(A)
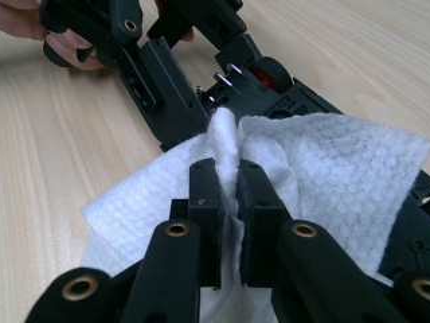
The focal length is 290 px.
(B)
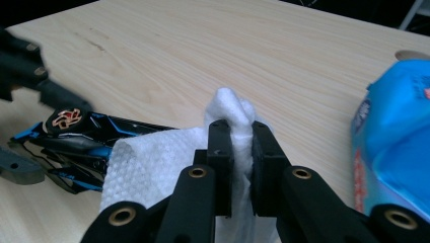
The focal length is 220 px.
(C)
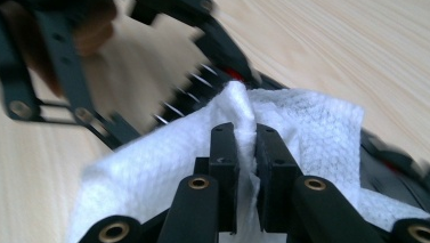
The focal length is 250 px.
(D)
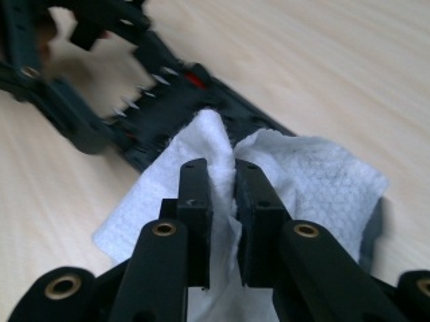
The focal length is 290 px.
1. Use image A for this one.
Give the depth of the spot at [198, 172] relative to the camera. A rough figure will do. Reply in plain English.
It's about 0.09 meters away.
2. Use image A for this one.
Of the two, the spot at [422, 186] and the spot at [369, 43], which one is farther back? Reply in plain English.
My answer is the spot at [369, 43].
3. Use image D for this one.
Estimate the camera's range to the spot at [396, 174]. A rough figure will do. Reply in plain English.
0.17 meters.
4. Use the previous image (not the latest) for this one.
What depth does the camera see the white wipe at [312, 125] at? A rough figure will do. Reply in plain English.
Approximately 0.10 meters.
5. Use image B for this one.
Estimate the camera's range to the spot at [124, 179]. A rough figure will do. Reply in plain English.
Estimated at 0.09 meters.
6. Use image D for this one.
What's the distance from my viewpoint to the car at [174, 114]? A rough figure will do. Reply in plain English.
Roughly 0.17 meters from the viewpoint.
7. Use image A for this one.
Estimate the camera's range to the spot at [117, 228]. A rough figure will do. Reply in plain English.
0.10 meters from the camera.
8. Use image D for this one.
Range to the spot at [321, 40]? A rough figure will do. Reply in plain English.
It's roughly 0.23 meters from the lens.
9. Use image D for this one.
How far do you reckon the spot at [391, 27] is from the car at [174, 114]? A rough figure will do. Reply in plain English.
Around 0.19 meters, point to point.
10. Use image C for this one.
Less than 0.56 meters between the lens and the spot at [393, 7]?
yes
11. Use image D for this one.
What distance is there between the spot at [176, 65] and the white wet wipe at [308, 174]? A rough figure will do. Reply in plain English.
Best guess: 0.11 meters.
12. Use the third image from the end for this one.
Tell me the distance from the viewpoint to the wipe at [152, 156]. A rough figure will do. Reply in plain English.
Somewhere near 0.09 meters.
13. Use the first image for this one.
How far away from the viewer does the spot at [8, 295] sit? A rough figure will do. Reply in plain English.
Around 0.12 meters.
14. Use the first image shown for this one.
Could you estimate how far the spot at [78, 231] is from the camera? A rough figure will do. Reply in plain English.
0.14 meters.
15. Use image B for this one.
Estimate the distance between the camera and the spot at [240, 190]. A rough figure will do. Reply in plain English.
0.09 meters from the camera.
